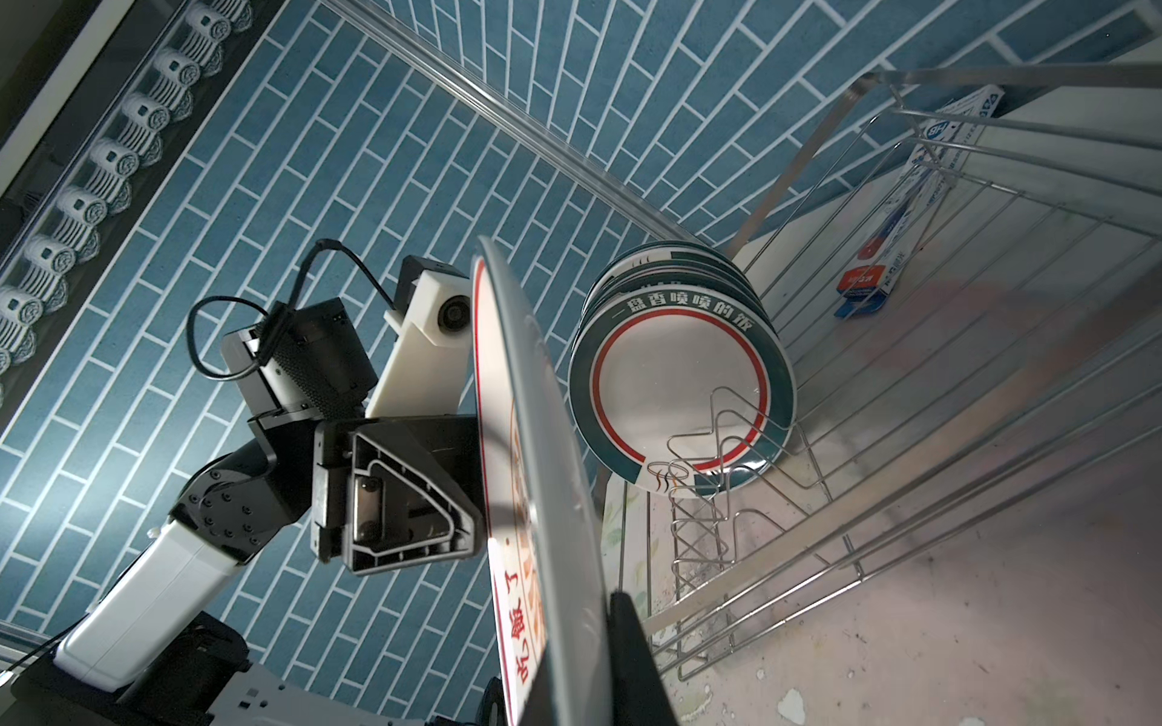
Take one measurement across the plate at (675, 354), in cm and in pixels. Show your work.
True span ≈ 18.2 cm
Edge pixels: (682, 284), (682, 494)
Span in pixels = 494 - 284 = 210 px
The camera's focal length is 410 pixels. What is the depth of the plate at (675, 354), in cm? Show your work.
Distance = focal length · true span / span in pixels = 410 · 18.2 / 210 = 35.5 cm
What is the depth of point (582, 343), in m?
0.368
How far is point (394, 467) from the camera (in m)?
0.174
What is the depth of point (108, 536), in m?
0.614
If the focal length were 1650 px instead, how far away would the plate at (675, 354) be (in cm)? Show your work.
Distance = focal length · true span / span in pixels = 1650 · 18.2 / 210 = 143.0 cm
